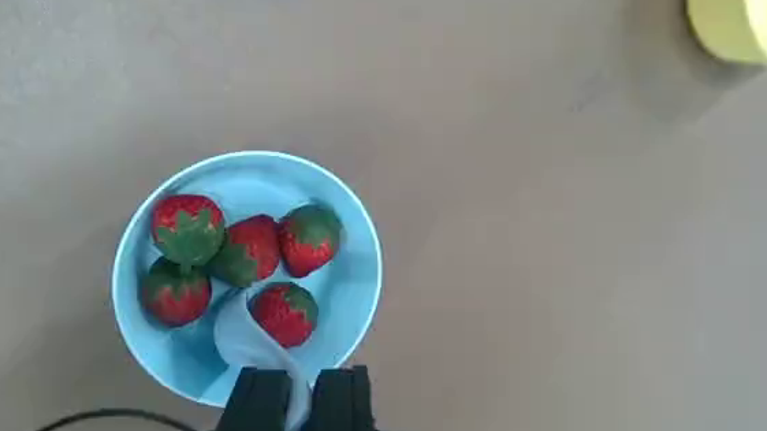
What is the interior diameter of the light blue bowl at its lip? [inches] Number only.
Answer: 4.5
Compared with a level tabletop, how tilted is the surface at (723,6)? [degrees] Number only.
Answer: 75
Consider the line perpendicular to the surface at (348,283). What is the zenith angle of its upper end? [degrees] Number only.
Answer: 72
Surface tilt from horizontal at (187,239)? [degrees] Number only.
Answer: 5
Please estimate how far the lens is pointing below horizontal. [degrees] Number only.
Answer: 63
